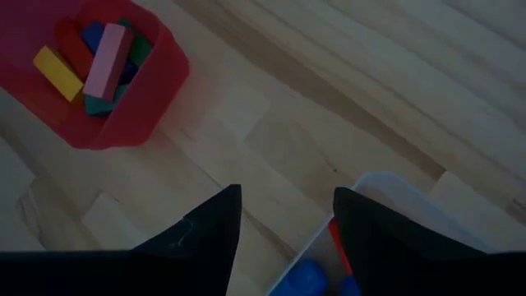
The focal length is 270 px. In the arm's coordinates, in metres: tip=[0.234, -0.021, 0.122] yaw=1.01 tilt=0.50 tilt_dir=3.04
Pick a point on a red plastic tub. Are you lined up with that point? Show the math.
Red plastic tub: pixel (29, 16)
Going straight down, the gripper lands at: (312, 183)
Error right in the picture ≈ -0.288 m
Error up in the picture ≈ 0.170 m
Picture right, in the arm's axes = (cos(yaw), sin(yaw)) = (cos(1.01), sin(1.01)) = (0.532, 0.847)
Picture up, in the arm's axes = (-sin(yaw), cos(yaw)) = (-0.847, 0.532)
Move = error right × picture right + error up × picture up = -0.288 × (0.532, 0.847) + 0.170 × (-0.847, 0.532) = (-0.297, -0.153) m
New position = tip + move = (0.234, -0.021) + (-0.297, -0.153) = (-0.063, -0.174) m
Length of the move = √((-0.297)² + (-0.153)²) = 0.334 m
Lined up (within 0.02 m)? 0.334 ≥ 0.02, so no
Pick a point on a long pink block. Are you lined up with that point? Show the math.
Long pink block: pixel (110, 57)
Going straight down, the gripper lands at: (312, 183)
Error right in the picture ≈ -0.191 m
Error up in the picture ≈ 0.120 m
Picture right, in the arm's axes = (cos(yaw), sin(yaw)) = (cos(1.01), sin(1.01)) = (0.532, 0.847)
Picture up, in the arm's axes = (-sin(yaw), cos(yaw)) = (-0.847, 0.532)
Move = error right × picture right + error up × picture up = -0.191 × (0.532, 0.847) + 0.120 × (-0.847, 0.532) = (-0.203, -0.098) m
New position = tip + move = (0.234, -0.021) + (-0.203, -0.098) = (0.031, -0.119) m
Length of the move = √((-0.203)² + (-0.098)²) = 0.225 m
Lined up (within 0.02 m)? 0.225 ≥ 0.02, so no
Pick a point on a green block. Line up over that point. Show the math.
Green block: pixel (141, 46)
Going straight down, the gripper lands at: (312, 183)
Error right in the picture ≈ -0.170 m
Error up in the picture ≈ 0.137 m
Picture right, in the arm's axes = (cos(yaw), sin(yaw)) = (cos(1.01), sin(1.01)) = (0.532, 0.847)
Picture up, in the arm's axes = (-sin(yaw), cos(yaw)) = (-0.847, 0.532)
Move = error right × picture right + error up × picture up = -0.170 × (0.532, 0.847) + 0.137 × (-0.847, 0.532) = (-0.206, -0.071) m
New position = tip + move = (0.234, -0.021) + (-0.206, -0.071) = (0.028, -0.092) m
Length of the move = √((-0.206)² + (-0.071)²) = 0.218 m
Lined up before moving (within 0.02 m)? 0.218 ≥ 0.02, so no
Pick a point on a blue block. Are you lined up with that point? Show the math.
Blue block: pixel (92, 33)
Going straight down, the gripper lands at: (312, 183)
Error right in the picture ≈ -0.230 m
Error up in the picture ≈ 0.157 m
Picture right, in the arm's axes = (cos(yaw), sin(yaw)) = (cos(1.01), sin(1.01)) = (0.532, 0.847)
Picture up, in the arm's axes = (-sin(yaw), cos(yaw)) = (-0.847, 0.532)
Move = error right × picture right + error up × picture up = -0.230 × (0.532, 0.847) + 0.157 × (-0.847, 0.532) = (-0.255, -0.111) m
New position = tip + move = (0.234, -0.021) + (-0.255, -0.111) = (-0.021, -0.132) m
Length of the move = √((-0.255)² + (-0.111)²) = 0.278 m
Lined up (within 0.02 m)? 0.278 ≥ 0.02, so no
